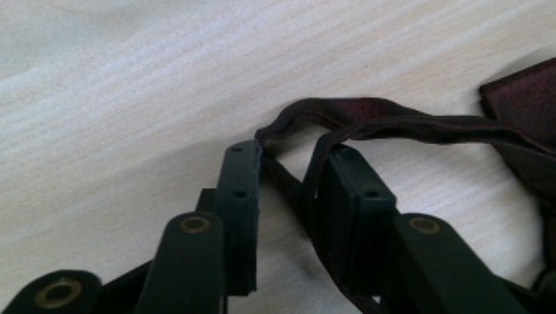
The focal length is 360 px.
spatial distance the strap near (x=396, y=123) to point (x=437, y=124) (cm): 1.3
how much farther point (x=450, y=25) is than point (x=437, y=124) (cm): 2.8
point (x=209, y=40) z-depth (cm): 11.5
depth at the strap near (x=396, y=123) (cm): 10.2
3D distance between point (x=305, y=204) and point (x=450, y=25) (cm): 8.8
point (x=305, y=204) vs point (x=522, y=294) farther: point (x=305, y=204)
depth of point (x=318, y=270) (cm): 11.6
